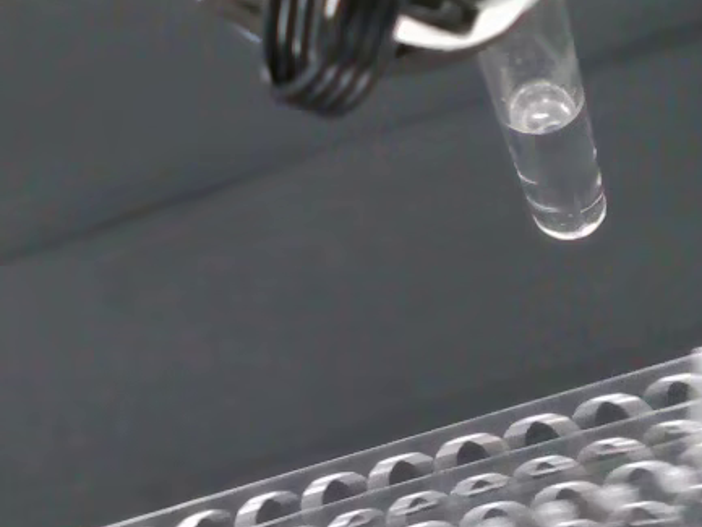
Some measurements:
<question>In terms of depth, which comes first from the camera: the spot at x=647, y=415 or the spot at x=482, y=394?</question>
<answer>spot at x=647, y=415</answer>
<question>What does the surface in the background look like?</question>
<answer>It is a plain dark grey surface with a faint darker line running across it.</answer>
<question>Which one is farther, camera-wise: the spot at x=26, y=257 or the spot at x=526, y=396?</question>
<answer>spot at x=26, y=257</answer>
<question>distance the spot at x=198, y=213 and the spot at x=26, y=257
Measure in centimetres. Number only.</question>
<answer>9.5</answer>
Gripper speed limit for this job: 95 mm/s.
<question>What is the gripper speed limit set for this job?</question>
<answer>95 mm/s</answer>
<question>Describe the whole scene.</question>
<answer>A clear tube partly filled with colourless liquid is held near a gripper at the top of the view. Below it is a clear plastic rack with rows of round holes. Behind them is a plain dark grey surface.</answer>
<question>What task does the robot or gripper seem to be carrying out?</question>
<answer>Moving a test tube</answer>
